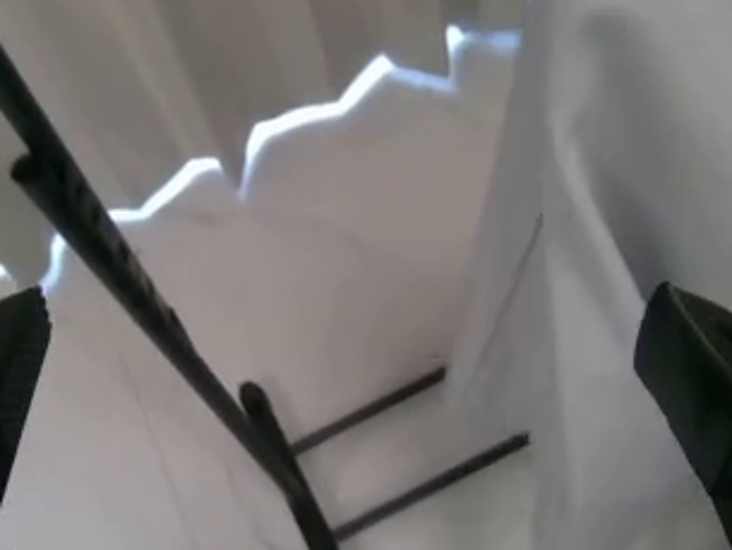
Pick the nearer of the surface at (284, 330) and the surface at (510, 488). the surface at (510, 488)
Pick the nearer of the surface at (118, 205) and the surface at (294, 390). the surface at (294, 390)
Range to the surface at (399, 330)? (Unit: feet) 4.0 feet
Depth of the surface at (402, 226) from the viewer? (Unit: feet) 4.3 feet
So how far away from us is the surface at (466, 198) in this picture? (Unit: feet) 4.3 feet
